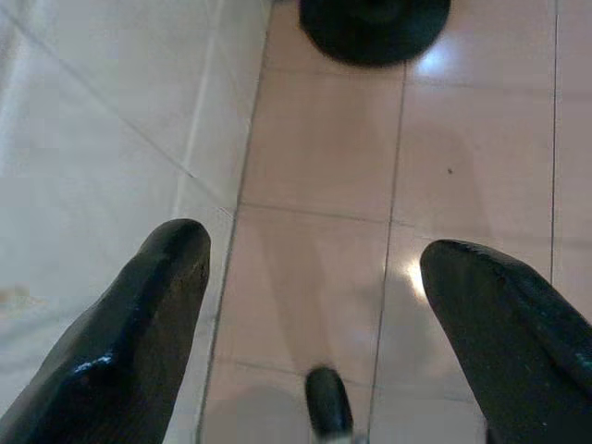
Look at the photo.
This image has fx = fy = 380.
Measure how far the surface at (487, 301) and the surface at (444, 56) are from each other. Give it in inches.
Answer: Roughly 32.9 in.
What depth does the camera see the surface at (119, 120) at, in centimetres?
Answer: 32.1 cm or so.
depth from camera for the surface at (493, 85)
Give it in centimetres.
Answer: Estimated at 75.9 cm.
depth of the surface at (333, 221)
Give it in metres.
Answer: That's 0.719 m.
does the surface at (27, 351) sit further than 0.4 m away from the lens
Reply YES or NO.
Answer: NO
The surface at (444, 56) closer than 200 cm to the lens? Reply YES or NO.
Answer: YES
